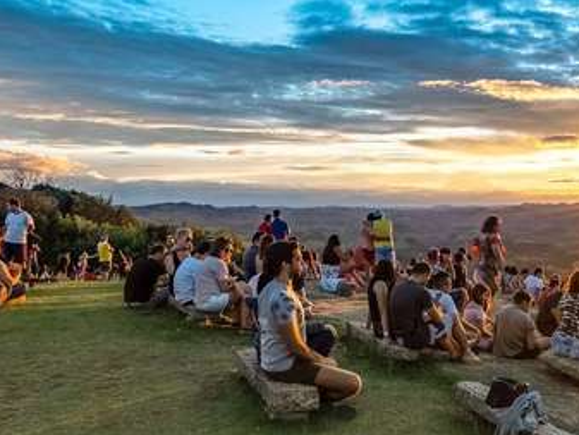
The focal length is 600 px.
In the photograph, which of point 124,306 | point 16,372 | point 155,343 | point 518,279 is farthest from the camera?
point 518,279

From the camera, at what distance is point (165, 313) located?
10876 mm

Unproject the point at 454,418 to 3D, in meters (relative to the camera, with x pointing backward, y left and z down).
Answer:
(-5.93, -1.69, 2.08)

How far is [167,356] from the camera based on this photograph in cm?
816

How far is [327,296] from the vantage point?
14277mm

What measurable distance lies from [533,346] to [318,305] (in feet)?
17.0

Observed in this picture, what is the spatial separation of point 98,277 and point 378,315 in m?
18.9

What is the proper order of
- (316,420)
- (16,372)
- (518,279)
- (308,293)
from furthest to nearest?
(518,279)
(308,293)
(16,372)
(316,420)

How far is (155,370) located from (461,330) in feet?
12.8

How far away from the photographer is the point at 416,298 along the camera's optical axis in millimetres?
7532

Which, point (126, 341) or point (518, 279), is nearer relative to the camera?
point (126, 341)

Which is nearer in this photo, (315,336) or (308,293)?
(315,336)

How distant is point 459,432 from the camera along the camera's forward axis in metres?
5.61

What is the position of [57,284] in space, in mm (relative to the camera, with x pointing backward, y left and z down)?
(-16862, 5573, 1754)

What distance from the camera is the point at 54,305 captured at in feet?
38.9

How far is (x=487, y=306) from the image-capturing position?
11.3 m

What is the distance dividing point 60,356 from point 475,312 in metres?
6.13

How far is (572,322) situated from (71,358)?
645cm

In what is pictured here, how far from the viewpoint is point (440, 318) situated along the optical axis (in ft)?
25.7

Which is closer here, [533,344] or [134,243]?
[533,344]

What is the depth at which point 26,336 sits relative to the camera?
9.17 metres

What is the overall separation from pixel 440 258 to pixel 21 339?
9.65 m

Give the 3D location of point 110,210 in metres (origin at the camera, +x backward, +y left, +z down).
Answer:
(-44.02, 11.26, -0.28)
